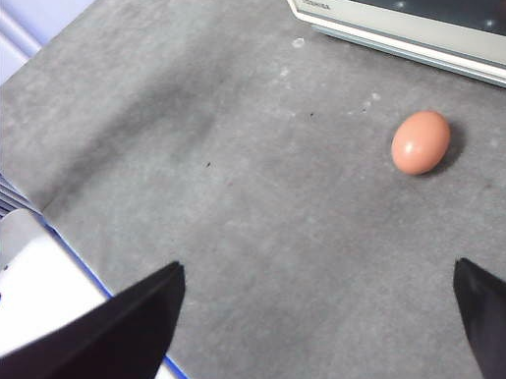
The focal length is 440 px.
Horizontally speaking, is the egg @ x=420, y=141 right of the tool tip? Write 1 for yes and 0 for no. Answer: 1
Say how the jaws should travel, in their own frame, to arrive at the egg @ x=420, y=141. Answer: 3.2 inches to the right, 1.5 inches down, 9.3 inches forward
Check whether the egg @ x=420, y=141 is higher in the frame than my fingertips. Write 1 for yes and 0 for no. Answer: 1
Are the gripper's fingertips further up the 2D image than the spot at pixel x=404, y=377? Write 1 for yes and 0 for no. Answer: 1
